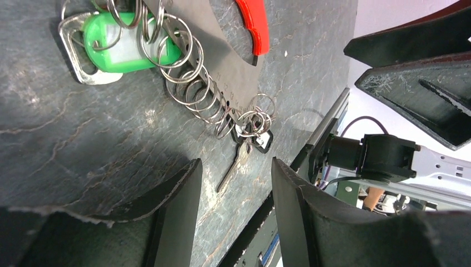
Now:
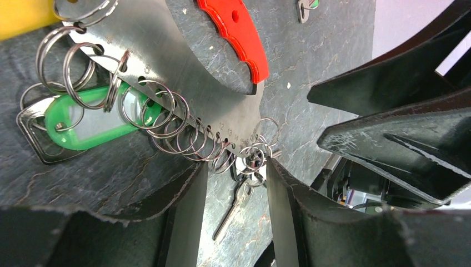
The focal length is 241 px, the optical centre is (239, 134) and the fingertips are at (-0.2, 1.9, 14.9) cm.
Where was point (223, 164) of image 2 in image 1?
[223, 129]
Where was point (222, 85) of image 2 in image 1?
[231, 40]
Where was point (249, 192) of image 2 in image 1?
[248, 151]
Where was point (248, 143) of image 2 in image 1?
[246, 110]
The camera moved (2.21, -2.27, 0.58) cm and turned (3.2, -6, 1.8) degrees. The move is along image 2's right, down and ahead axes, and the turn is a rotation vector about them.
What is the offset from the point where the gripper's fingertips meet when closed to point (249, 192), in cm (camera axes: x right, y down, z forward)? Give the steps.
Match in image 1: (248, 151)
Lens distortion: small
With the camera's turn undone = (248, 151) rotated by (-3.2, 6, -1.8) degrees = (274, 164)
Parallax in y = 164 − 192 = -28 px
Pixels from centre = 164 − 134 = 30 px
Depth = (focal length × move down − pixels from centre × move ahead) ÷ parallax = (241 × (-2.27) − 30 × 0.58) ÷ (-28) = (-547.07 − 17.4) ÷ (-28) = -564.47 ÷ (-28) = 20.2 cm
Right of the camera = (x − centre x) × depth ÷ focal length = (249 − 239) × 20.2 ÷ 241 = 0.8 cm
Down from the camera = (y − centre y) × depth ÷ focal length = (192 − 134) × 20.2 ÷ 241 = 4.9 cm
Offset = (right, down, depth) − fingertips = (0.8, 4.9, 20.2) − (-0.2, 1.9, 14.9) = (1.0, 3.0, 5.3) cm
Between the fingers? no
